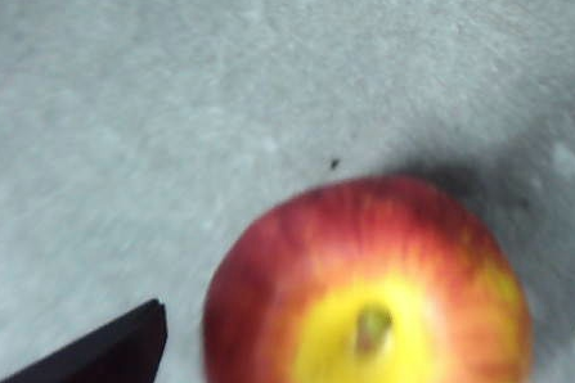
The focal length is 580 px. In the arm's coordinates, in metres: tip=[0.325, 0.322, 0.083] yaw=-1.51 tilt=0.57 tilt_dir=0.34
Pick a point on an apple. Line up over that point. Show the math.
Apple: at (368, 319)
Where the gripper would land: (378, 316)
Offset right in the picture ~ 0.000 m
Offset up in the picture ~ 0.000 m
Picture right, in the arm's axes = (cos(yaw), sin(yaw)) = (cos(-1.51), sin(-1.51)) = (0.061, -0.998)
Picture up, in the arm's axes = (-sin(yaw), cos(yaw)) = (0.998, 0.061)
Move = offset right * picture right + offset up * picture up = 0.000 * (0.061, -0.998) + 0.000 * (0.998, 0.061) = (0.000, 0.000) m
Target = tip + move = (0.325, 0.322) + (0.000, 0.000) = (0.325, 0.322) m
Length of the move = sqrt(0.000**2 + 0.000**2) = 0.000 m
Lined up to begin with (within 0.02 m)? 0.000 < 0.02, so yes
